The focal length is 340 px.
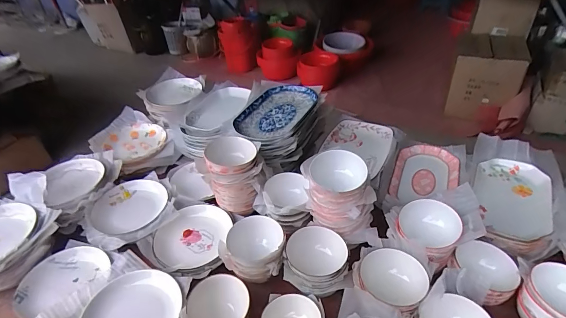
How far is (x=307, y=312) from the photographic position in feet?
2.263

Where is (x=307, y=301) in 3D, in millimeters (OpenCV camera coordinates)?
(51, 288, 697)

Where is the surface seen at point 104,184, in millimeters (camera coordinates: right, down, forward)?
(-507, 74, 977)

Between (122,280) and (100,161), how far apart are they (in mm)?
454

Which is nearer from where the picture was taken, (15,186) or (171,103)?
(15,186)

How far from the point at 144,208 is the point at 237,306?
419mm

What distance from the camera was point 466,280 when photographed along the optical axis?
2.173ft

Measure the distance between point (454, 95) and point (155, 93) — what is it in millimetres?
1707

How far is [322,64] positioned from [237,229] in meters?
2.129

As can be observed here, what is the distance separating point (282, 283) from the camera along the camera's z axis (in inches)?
31.04

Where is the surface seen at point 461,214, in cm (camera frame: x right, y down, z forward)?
(38.6, 12.1, 74.5)

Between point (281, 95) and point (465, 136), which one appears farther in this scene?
point (465, 136)

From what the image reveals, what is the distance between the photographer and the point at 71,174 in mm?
1040

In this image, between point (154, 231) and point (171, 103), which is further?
point (171, 103)

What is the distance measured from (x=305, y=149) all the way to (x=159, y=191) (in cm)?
45.0

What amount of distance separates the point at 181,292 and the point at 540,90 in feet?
6.802

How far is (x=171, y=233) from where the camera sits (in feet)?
2.950

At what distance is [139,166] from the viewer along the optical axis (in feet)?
3.588

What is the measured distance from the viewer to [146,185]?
1.005 metres

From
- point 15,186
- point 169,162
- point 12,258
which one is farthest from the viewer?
point 169,162

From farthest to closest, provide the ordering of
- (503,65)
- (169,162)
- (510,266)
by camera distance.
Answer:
1. (503,65)
2. (169,162)
3. (510,266)

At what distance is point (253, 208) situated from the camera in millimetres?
905

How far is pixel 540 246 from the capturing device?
76.2cm
